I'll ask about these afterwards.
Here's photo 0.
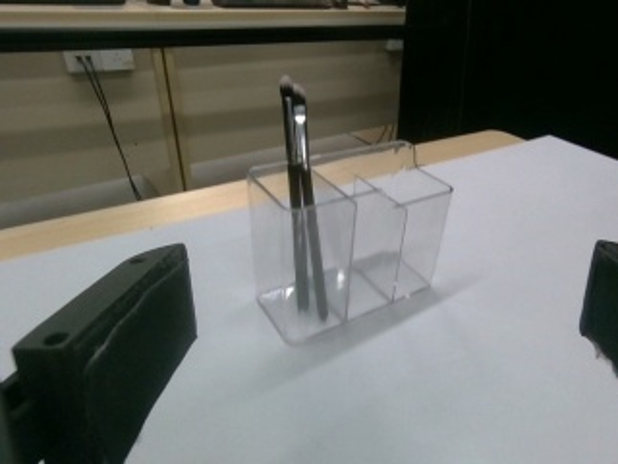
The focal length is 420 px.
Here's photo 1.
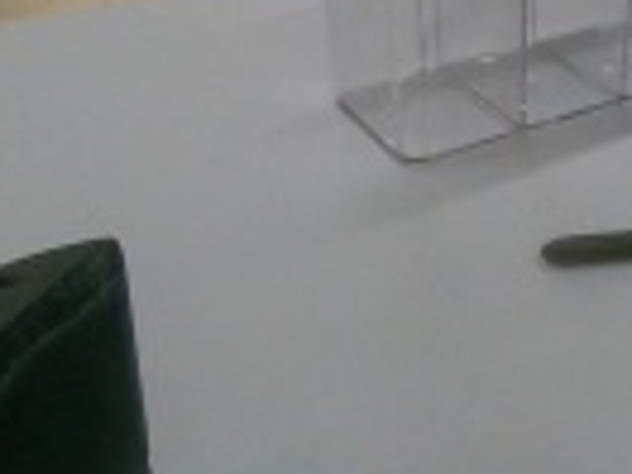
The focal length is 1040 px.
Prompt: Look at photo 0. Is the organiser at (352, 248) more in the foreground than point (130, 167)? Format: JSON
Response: {"answer": true}

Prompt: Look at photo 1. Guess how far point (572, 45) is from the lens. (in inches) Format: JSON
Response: {"answer_in": 12.9}

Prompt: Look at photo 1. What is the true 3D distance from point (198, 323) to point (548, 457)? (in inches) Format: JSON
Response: {"answer_in": 3.9}

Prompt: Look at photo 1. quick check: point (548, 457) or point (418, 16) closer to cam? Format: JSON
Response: {"answer": "point (548, 457)"}

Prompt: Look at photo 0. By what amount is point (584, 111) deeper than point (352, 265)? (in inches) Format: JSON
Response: {"answer_in": 32.3}

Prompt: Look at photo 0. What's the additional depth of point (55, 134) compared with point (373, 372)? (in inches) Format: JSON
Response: {"answer_in": 39.8}

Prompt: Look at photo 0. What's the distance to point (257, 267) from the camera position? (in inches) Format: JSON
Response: {"answer_in": 11.4}

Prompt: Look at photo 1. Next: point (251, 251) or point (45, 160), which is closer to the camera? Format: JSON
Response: {"answer": "point (251, 251)"}

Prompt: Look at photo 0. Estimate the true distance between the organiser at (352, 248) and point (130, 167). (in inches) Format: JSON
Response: {"answer_in": 52.8}

